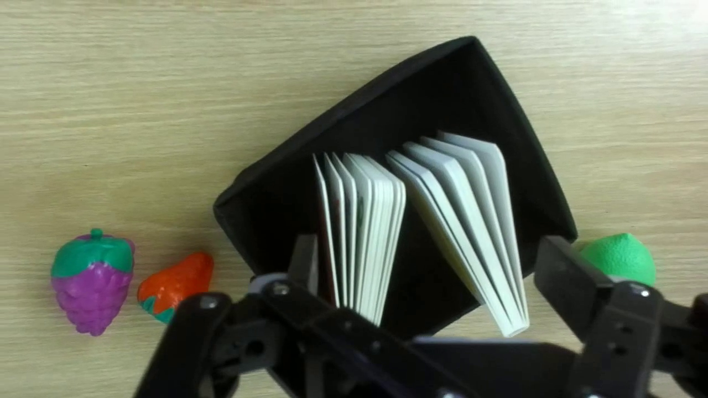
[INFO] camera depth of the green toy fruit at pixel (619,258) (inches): 11
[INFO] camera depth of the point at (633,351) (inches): 3
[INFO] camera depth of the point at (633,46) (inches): 11
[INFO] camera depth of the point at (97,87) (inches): 10
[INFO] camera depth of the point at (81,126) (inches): 10
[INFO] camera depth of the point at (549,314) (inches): 13
